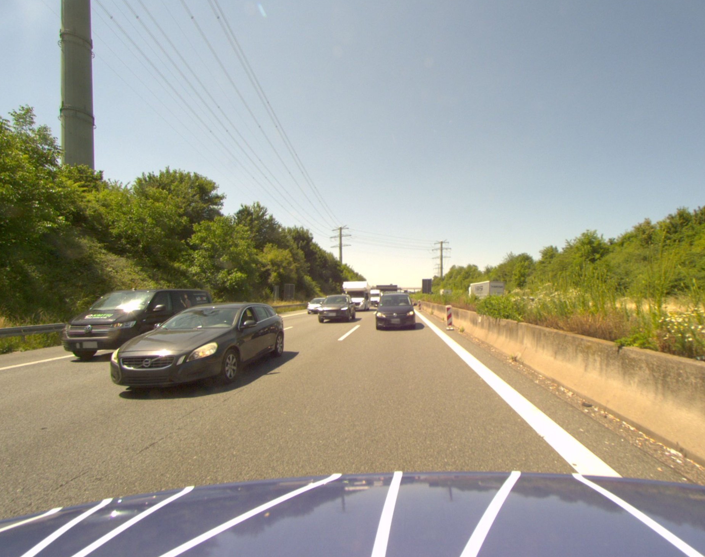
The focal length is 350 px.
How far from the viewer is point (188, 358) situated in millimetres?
5920

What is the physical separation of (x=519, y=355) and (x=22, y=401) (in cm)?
936

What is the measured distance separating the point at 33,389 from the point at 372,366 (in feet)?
21.9

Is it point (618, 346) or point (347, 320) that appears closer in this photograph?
point (618, 346)

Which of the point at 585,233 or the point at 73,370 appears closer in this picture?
the point at 73,370

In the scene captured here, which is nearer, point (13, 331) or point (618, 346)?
point (618, 346)

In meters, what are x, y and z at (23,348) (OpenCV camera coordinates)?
(-10.88, 2.43, 13.26)

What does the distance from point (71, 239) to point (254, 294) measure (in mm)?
18994

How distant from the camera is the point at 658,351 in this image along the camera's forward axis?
328 cm

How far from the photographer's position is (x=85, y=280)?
73.7ft

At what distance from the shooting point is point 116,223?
96.3 feet

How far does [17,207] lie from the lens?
57.9ft

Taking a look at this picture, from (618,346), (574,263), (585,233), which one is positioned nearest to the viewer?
(618,346)

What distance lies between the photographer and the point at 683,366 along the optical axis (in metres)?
3.03

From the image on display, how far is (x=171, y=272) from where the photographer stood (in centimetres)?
3176

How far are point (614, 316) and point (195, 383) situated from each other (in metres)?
7.21

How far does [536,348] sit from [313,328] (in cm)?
1307

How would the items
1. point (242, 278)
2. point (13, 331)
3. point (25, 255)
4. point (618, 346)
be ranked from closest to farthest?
point (618, 346) → point (13, 331) → point (25, 255) → point (242, 278)

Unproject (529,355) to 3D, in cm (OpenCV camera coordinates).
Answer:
(364, 158, 660)

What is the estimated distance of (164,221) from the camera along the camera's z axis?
32.6m

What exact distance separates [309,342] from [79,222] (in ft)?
80.4

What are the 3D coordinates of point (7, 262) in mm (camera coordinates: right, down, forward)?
(-15434, -631, 18262)

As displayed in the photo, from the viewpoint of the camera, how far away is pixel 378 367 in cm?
784
